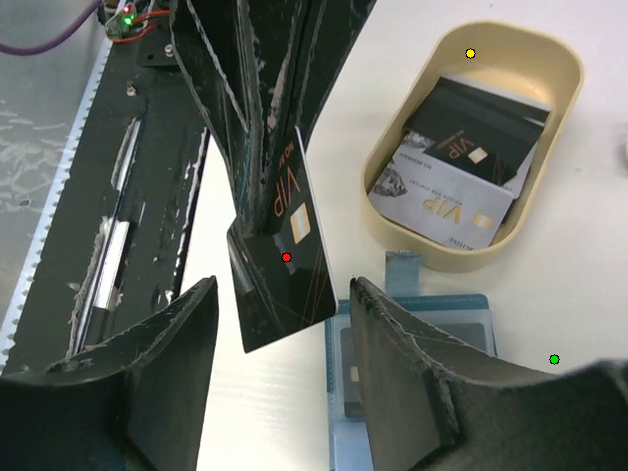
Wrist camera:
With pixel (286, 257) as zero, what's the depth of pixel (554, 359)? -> Approximately 5.3 inches.
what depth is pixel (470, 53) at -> Approximately 13.4 inches.
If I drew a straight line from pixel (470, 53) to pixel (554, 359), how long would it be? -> Approximately 9.1 inches.
